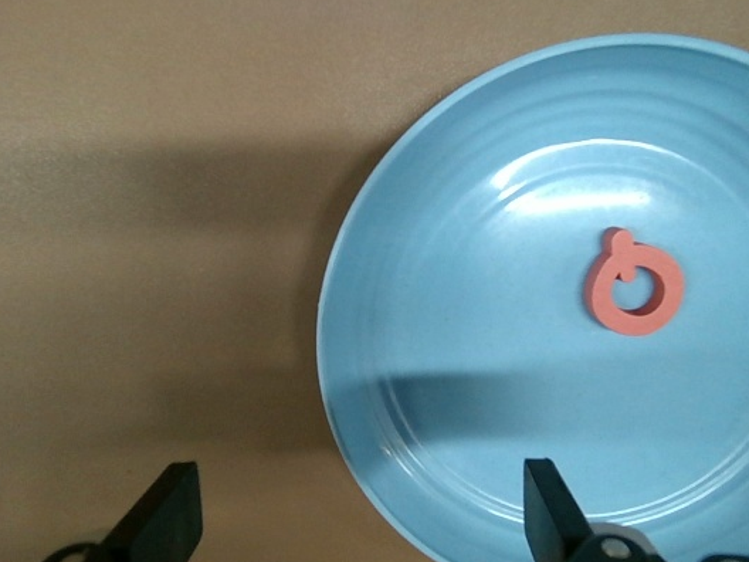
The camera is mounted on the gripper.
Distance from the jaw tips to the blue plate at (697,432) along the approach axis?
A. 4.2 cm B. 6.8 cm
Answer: A
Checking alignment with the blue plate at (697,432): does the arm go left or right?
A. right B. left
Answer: A
